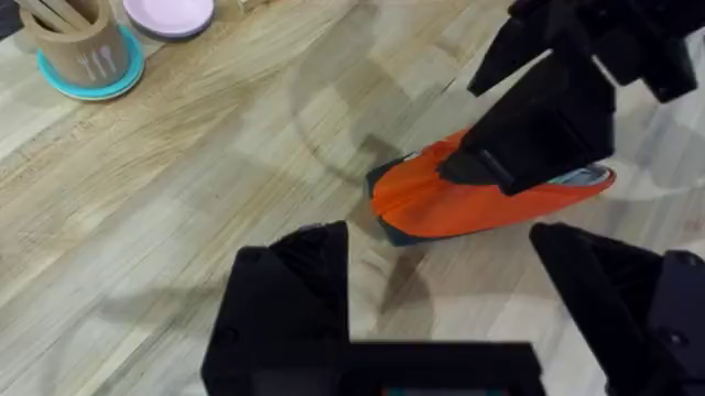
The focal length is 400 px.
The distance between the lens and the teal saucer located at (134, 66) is thirty-five centimetres.
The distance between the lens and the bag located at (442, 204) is thirty-two centimetres.
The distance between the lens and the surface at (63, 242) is thirty-one centimetres.
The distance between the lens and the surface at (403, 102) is forty-three centimetres.
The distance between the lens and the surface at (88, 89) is thirty-four centimetres.
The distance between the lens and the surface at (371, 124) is forty-one centimetres.
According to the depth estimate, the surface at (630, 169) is forty-eight centimetres from the camera.
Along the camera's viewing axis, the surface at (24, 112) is thirty-three centimetres out.
